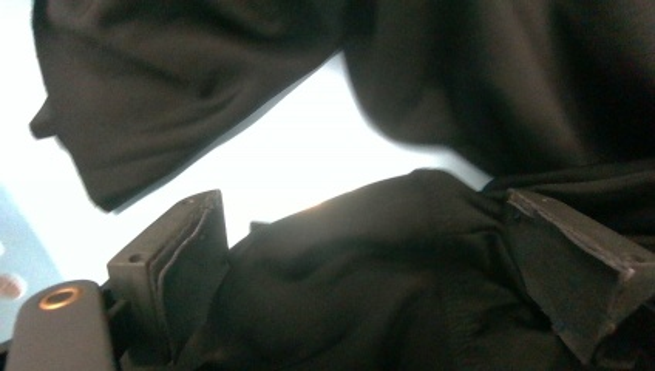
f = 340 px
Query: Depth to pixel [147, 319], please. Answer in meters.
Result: About 0.064 meters from the camera.
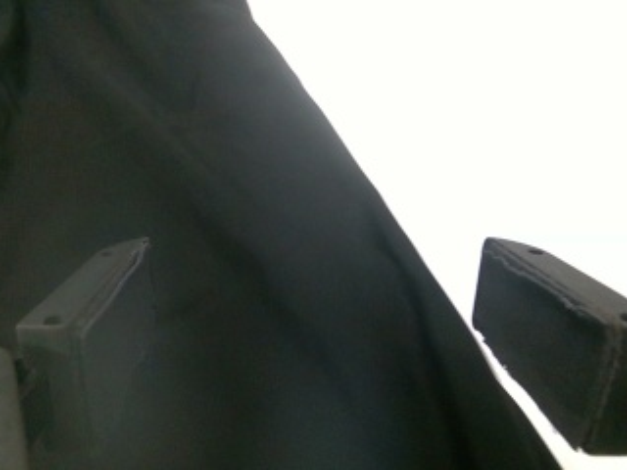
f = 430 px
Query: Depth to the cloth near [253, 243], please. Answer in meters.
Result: About 0.162 meters from the camera.
